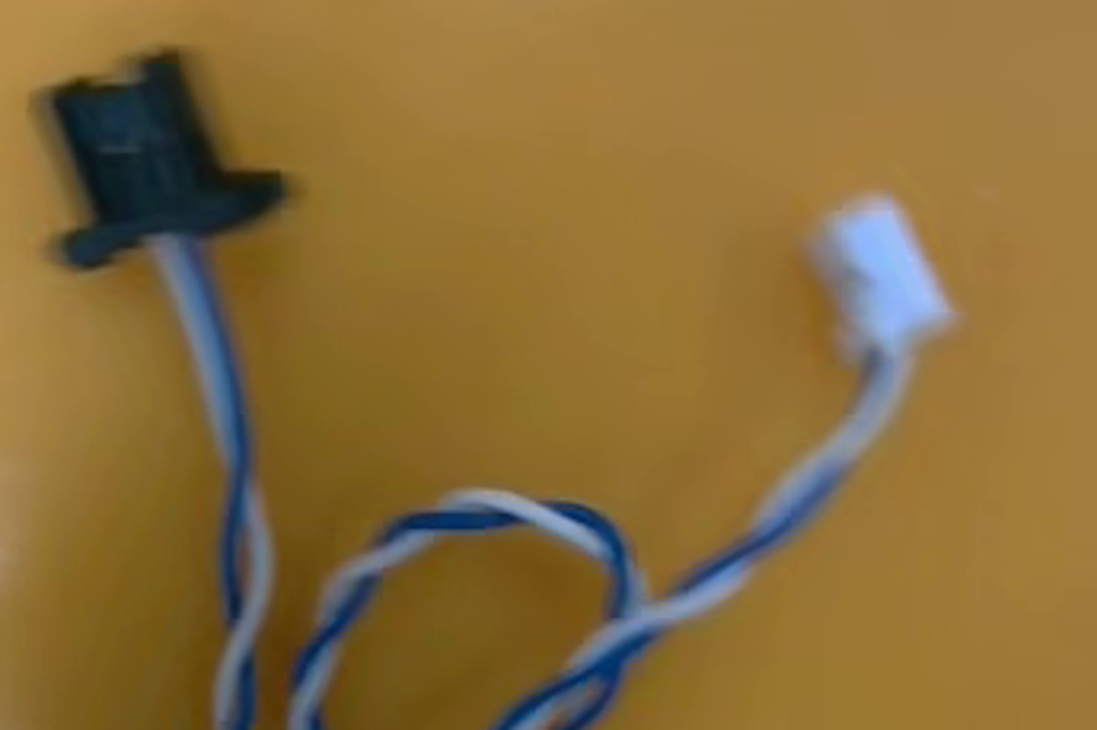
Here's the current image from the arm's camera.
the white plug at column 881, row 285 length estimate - 1 centimeter
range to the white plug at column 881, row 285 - 8 centimeters
